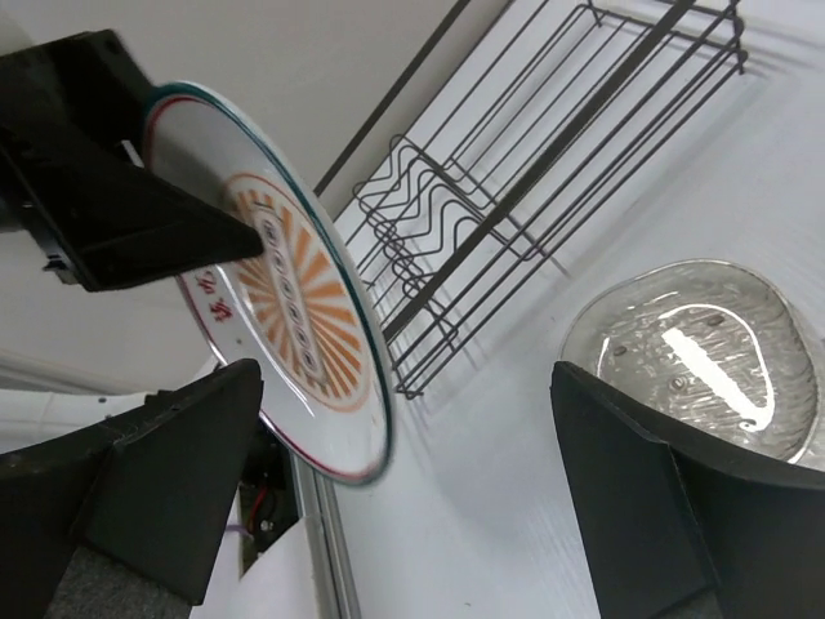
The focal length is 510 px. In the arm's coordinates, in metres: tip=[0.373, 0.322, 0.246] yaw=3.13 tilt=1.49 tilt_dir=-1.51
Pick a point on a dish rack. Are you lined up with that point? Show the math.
Dish rack: at (531, 138)
Spot straight below the gripper: (681, 504)
Error right in the image ≈ -0.044 m
Error up in the image ≈ 0.350 m
Image right, in the arm's axes = (cos(yaw), sin(yaw)) = (cos(3.13), sin(3.13)) = (-1.000, 0.012)
Image up, in the arm's axes = (-sin(yaw), cos(yaw)) = (-0.012, -1.000)
Move = error right × image right + error up × image up = -0.044 × (-1.000, 0.012) + 0.350 × (-0.012, -1.000) = (0.040, -0.351) m
Target = tip + move = (0.373, 0.322) + (0.040, -0.351) = (0.413, -0.029) m
Distance to move = √(0.040² + (-0.351)²) = 0.353 m
Lined up (within 0.02 m)? 0.353 ≥ 0.02, so no
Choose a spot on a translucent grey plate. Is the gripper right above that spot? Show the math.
Translucent grey plate: at (698, 338)
Spot straight below the gripper: (681, 504)
Error right in the image ≈ 0.037 m
Error up in the image ≈ 0.091 m
Image right, in the arm's axes = (cos(yaw), sin(yaw)) = (cos(3.13), sin(3.13)) = (-1.000, 0.012)
Image up, in the arm's axes = (-sin(yaw), cos(yaw)) = (-0.012, -1.000)
Move = error right × image right + error up × image up = 0.037 × (-1.000, 0.012) + 0.091 × (-0.012, -1.000) = (-0.038, -0.091) m
Target = tip + move = (0.373, 0.322) + (-0.038, -0.091) = (0.335, 0.231) m
Distance to move = √((-0.038)² + (-0.091)²) = 0.099 m
Lined up (within 0.02 m)? 0.099 ≥ 0.02, so no
